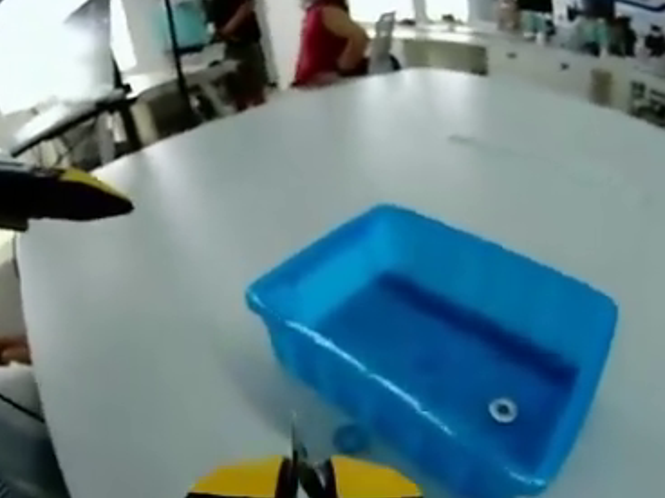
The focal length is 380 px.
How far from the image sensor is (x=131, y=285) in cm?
29.8

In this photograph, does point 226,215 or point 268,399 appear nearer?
point 268,399

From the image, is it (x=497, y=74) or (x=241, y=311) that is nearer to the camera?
(x=241, y=311)

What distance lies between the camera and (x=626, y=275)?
0.839 ft

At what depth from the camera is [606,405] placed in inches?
6.61

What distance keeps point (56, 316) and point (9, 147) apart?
51.6 cm

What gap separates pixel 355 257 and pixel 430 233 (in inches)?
2.05

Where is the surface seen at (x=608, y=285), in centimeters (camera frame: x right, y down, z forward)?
(22.3, 2.6, 24.9)

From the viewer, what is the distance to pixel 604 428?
0.513 feet

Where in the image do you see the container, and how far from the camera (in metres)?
(445, 336), 0.225 metres

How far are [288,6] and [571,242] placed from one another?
13.376ft

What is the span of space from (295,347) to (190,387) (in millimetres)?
76

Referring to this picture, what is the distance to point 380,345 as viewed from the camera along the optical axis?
0.737ft

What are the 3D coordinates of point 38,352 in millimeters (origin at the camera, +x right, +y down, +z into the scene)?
(-235, 81, 233)

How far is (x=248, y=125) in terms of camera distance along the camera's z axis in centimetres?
68.9

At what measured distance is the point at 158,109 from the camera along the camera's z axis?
249.4cm

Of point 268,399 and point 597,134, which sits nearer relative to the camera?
point 268,399

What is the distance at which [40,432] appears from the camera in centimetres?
17.4
